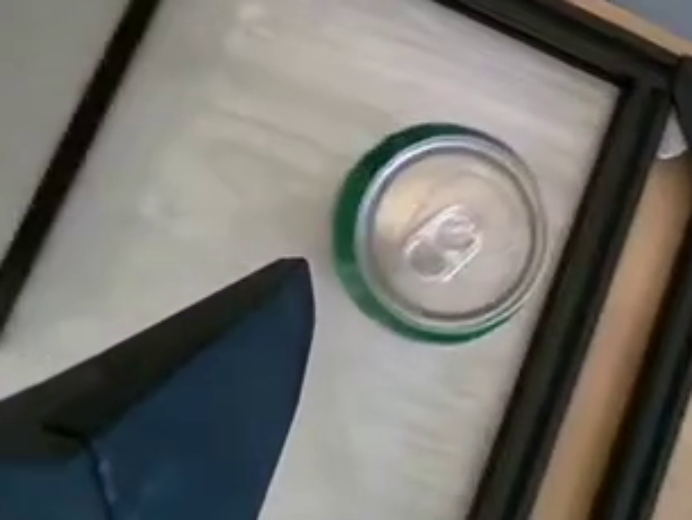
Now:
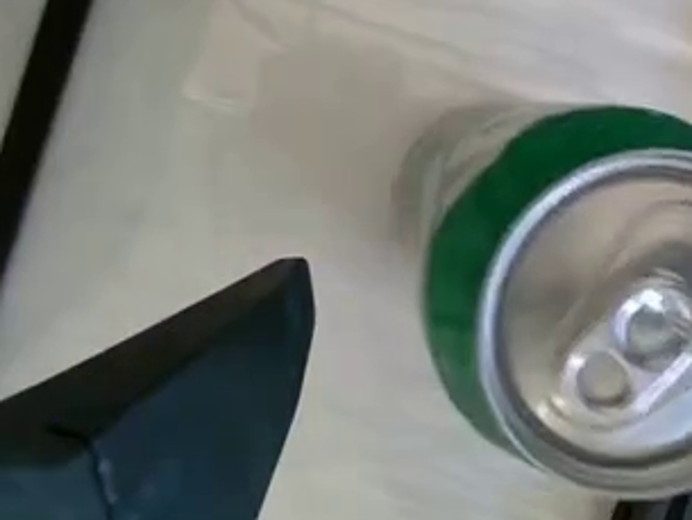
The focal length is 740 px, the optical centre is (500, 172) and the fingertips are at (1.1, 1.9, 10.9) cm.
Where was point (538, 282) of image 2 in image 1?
[391, 207]
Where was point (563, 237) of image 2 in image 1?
[405, 183]
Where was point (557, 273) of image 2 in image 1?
[402, 203]
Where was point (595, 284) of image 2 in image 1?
[422, 210]
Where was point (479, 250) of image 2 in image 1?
[360, 191]
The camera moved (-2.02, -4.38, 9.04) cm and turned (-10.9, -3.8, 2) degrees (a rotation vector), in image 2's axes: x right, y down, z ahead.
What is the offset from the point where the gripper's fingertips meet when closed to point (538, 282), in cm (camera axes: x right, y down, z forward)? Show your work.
In image 1: (391, 207)
Lens distortion: small
Without the rotation = (391, 207) rotated by (10.9, 3.8, -2) degrees = (439, 69)
Parallax in y = 69 - 282 = -213 px
Pixels from centre = 69 - 172 = -103 px
Depth = (focal length * move down - pixels from centre * move ahead) / parallax = (740 * (-4.38) - (-103) * 9.04) / (-213) = (-3241.2 - (-931.12)) / (-213) = -2310.08 / (-213) = 10.8 cm
Right of the camera = (x - centre x) * depth / focal length = (538 - 500) * 10.8 / 740 = 0.6 cm
Down from the camera = (y - centre y) * depth / focal length = (282 - 172) * 10.8 / 740 = 1.6 cm
From the fingertips = (right, down, depth) - fingertips = (0.6, 1.6, 10.8) - (1.1, 1.9, 10.9) = (-0.5, -0.3, -0.1) cm
Is that point where the fingertips would close? yes
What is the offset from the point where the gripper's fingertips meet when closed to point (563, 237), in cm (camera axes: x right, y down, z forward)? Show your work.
In image 1: (405, 183)
Lens distortion: small
Without the rotation = (405, 183) rotated by (10.9, 3.8, -2) degrees = (452, 44)
Parallax in y = 44 - 237 = -193 px
Pixels from centre = 44 - 172 = -128 px
Depth = (focal length * move down - pixels from centre * move ahead) / parallax = (740 * (-4.38) - (-128) * 9.04) / (-193) = (-3241.2 - (-1157.12)) / (-193) = -2084.08 / (-193) = 10.8 cm
Right of the camera = (x - centre x) * depth / focal length = (563 - 500) * 10.8 / 740 = 0.9 cm
Down from the camera = (y - centre y) * depth / focal length = (237 - 172) * 10.8 / 740 = 0.9 cm
From the fingertips = (right, down, depth) - fingertips = (0.9, 0.9, 10.8) - (1.1, 1.9, 10.9) = (-0.2, -1.0, -0.1) cm
Is that point where the fingertips would close? yes
